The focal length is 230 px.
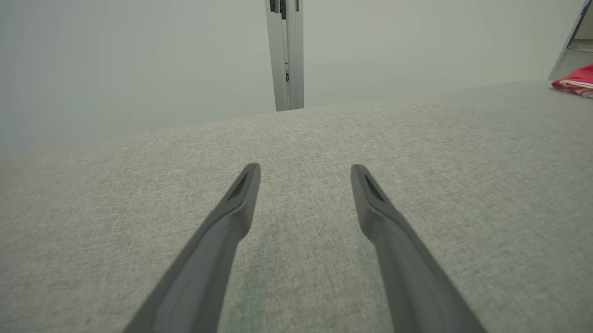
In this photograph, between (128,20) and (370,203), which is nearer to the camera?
(370,203)

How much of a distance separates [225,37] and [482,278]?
536 mm

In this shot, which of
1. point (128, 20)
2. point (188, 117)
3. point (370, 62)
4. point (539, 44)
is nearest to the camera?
point (128, 20)

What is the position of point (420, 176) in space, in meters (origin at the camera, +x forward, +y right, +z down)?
(0.149, 0.083, 0.012)

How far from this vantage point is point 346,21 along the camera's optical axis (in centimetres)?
51.1

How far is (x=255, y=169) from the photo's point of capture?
0.318 feet

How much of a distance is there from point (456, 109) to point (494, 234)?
18.6 centimetres

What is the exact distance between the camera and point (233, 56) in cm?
49.2

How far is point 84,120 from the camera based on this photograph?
1.581 feet

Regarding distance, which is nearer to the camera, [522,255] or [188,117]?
[522,255]

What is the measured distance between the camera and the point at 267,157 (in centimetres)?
17.8

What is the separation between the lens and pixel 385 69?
0.600 metres

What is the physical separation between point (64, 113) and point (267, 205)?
0.599 m

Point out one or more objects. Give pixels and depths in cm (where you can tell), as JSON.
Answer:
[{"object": "metal post", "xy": [285, 56], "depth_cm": 52.8}, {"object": "garment", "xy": [576, 83]}]

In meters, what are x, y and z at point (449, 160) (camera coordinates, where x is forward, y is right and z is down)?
(0.163, 0.112, 0.001)

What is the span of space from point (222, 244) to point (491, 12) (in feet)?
2.879

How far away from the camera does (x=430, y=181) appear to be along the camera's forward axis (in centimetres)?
14.5

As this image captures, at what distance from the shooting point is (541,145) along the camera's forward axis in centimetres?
17.6
